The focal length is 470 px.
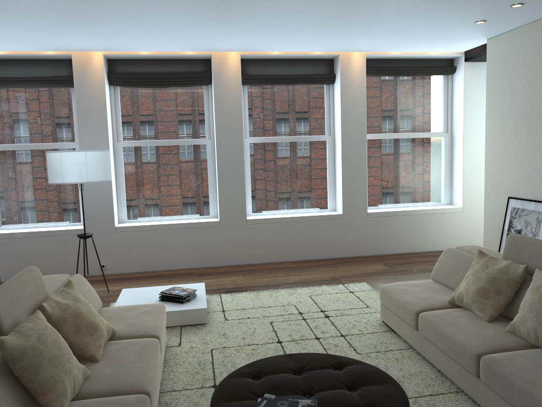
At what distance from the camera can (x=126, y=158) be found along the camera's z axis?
677cm

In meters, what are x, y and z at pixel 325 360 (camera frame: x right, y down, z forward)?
(0.34, 0.96, 2.88)

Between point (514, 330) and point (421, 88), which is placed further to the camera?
point (421, 88)

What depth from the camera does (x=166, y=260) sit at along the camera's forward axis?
6687 mm

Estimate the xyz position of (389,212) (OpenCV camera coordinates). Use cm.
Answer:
(181, 13, 717)

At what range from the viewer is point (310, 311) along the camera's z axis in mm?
4746

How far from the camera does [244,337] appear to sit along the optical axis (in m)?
4.11

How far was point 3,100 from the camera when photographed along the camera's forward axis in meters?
6.46

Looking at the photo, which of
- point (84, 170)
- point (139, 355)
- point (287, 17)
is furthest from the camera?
point (84, 170)

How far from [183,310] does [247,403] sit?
213cm

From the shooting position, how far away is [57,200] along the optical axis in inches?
263

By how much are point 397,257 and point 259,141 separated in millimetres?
2707

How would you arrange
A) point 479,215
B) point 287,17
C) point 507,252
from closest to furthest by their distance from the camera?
point 507,252 < point 287,17 < point 479,215

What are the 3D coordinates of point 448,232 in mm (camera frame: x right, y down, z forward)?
(2790, 453, 7375)

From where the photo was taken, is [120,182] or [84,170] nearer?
[84,170]

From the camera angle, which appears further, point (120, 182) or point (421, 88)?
point (421, 88)

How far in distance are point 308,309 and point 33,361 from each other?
296 centimetres

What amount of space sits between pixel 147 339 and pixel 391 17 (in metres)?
3.97

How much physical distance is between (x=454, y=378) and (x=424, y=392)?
0.77 ft

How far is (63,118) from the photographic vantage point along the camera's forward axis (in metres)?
6.61

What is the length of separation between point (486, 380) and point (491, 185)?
13.0 ft

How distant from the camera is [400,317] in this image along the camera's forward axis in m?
3.94

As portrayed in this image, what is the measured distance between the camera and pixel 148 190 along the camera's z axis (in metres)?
6.87
